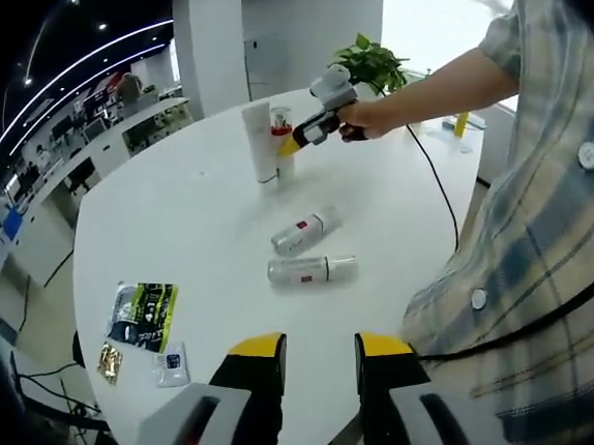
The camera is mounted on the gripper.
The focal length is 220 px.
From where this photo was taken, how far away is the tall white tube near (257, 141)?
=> Approximately 367 mm.
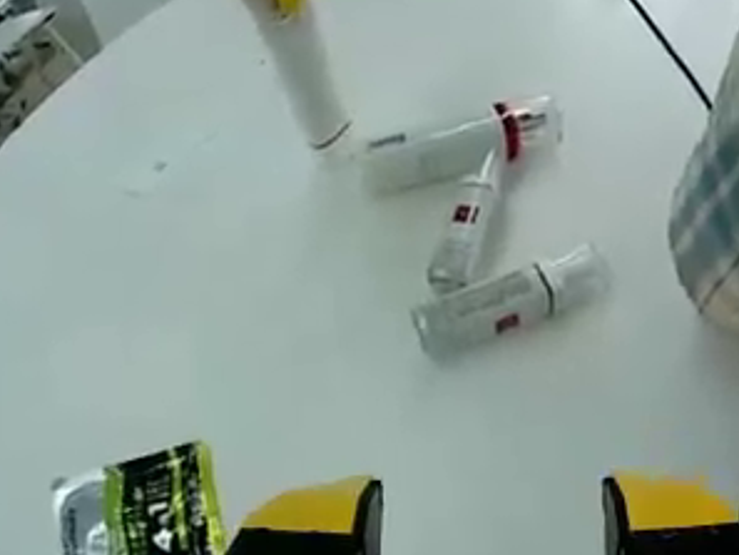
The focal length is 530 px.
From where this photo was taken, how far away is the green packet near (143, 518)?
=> Approximately 303 mm.
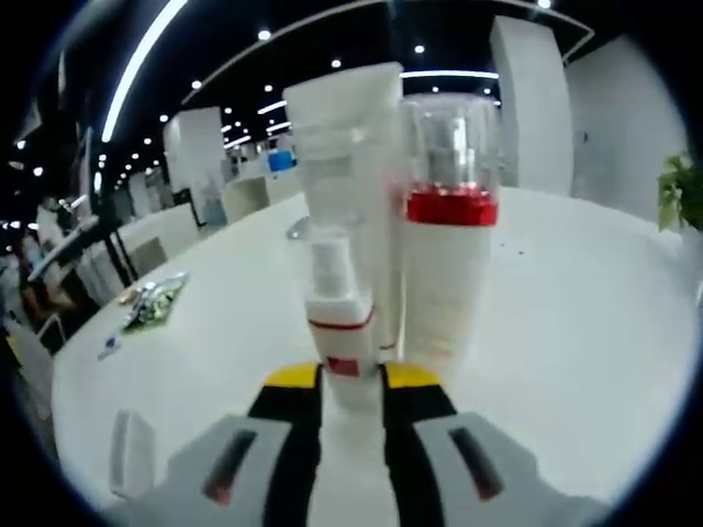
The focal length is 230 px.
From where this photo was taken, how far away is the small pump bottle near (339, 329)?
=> Approximately 94 mm.
